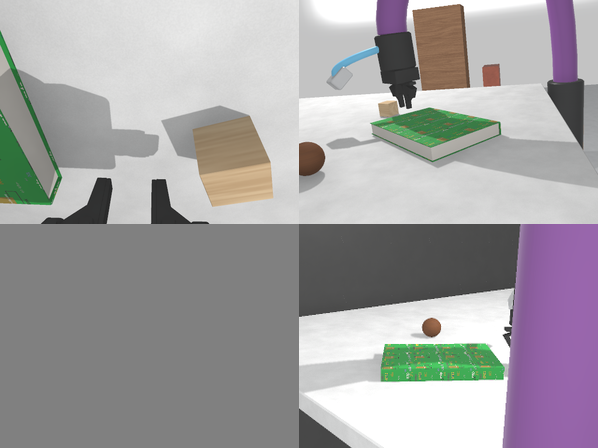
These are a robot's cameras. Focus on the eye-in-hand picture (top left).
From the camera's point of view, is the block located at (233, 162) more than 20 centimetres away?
no

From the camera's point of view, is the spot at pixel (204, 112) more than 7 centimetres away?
yes

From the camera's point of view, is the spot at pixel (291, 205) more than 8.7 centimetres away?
yes

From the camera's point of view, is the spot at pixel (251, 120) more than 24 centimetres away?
no

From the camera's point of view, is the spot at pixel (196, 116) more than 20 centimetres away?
no

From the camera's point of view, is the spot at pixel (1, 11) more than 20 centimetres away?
no

